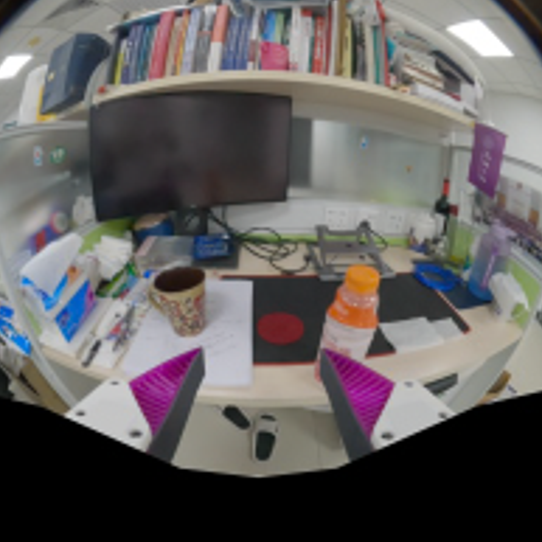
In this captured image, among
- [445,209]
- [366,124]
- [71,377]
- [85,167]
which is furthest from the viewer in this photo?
[71,377]

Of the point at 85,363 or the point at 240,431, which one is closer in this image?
the point at 85,363

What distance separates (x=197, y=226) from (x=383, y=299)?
0.58m

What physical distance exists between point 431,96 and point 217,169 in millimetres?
622

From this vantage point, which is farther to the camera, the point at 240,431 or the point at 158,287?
the point at 240,431

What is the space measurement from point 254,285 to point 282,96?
0.52 m

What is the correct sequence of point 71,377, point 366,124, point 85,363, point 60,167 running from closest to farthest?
point 85,363
point 60,167
point 366,124
point 71,377

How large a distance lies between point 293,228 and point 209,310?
0.45 meters

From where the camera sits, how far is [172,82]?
0.39 meters

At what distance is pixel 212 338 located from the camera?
0.41 m

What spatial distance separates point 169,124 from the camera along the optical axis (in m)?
0.50

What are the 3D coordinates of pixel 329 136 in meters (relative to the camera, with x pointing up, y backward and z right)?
(0.422, -0.677, 0.192)

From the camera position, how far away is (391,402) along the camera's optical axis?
8.0cm

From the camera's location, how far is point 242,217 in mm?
791

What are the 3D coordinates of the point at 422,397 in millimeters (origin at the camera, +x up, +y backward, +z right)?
(-54, -77, 64)

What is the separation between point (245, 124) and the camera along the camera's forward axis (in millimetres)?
568

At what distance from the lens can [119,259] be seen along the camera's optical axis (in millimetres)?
516

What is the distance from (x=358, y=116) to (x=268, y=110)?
1.007 ft

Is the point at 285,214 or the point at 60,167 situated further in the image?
the point at 285,214

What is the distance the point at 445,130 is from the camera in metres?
0.61

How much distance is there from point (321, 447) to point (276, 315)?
0.90 m

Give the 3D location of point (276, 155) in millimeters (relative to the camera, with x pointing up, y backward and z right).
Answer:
(325, -642, 18)

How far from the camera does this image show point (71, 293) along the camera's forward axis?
340 millimetres
